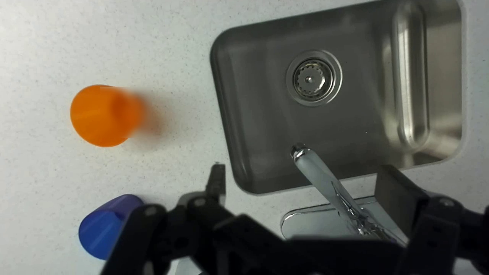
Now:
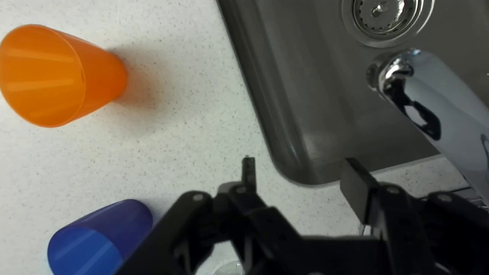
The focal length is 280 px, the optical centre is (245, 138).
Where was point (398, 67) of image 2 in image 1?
[302, 153]
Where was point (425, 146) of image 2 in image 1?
hidden
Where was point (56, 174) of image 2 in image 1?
[71, 172]
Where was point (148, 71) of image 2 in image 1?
[159, 110]
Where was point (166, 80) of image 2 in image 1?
[171, 118]
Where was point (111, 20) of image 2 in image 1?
[139, 74]
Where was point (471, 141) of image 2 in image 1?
[325, 184]
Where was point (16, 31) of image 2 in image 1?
[92, 87]
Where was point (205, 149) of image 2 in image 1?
[190, 165]
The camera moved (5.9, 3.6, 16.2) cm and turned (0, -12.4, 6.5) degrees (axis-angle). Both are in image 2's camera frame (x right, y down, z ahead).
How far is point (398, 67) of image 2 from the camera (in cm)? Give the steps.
In image 1: (302, 153)
Lens distortion: small
Corrected for the turn = (302, 153) rotated by (0, 12.4, -6.5) degrees = (370, 143)
Disparity in y = 143 - 67 = 76 px
Pixels from centre = 143 - 138 = 5 px
Depth = (focal length · move down - pixels from centre · move ahead) / disparity = (280 · 3.6 - 5 · 16.2) / 76 = (1008 - 81) / 76 = 927 / 76 = 12.2 cm
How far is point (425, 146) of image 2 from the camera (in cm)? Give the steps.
In image 1: hidden, so can't triangulate
Depth by eye ≈ 36.2 cm
